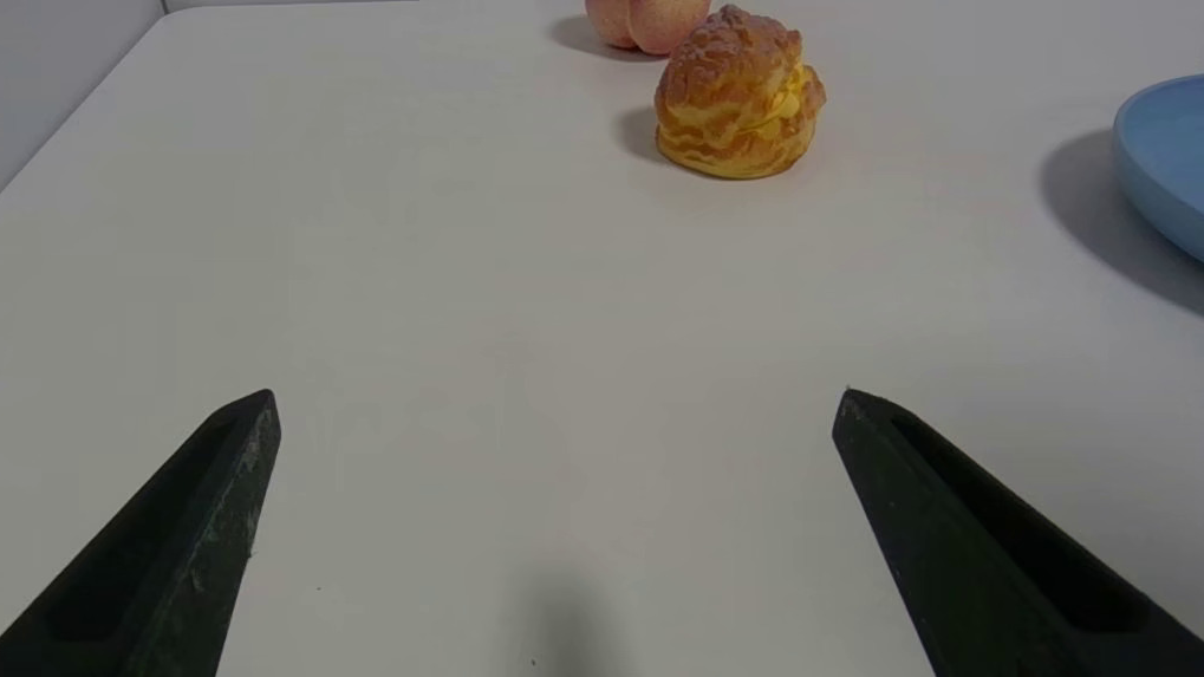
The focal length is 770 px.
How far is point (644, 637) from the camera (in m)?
0.19
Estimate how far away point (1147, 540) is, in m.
0.21
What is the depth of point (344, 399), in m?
0.26
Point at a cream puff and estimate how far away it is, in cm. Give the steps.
Position in the image: (739, 96)
Edge pixels: (664, 72), (816, 123)
Apparent size = √((816 − 664)² + (123 − 72)²) = 160 px
True size ≈ 7.1 cm
Distance = focal length × true size / apparent size = 770 × 7.1 / 160 = 34.2 cm
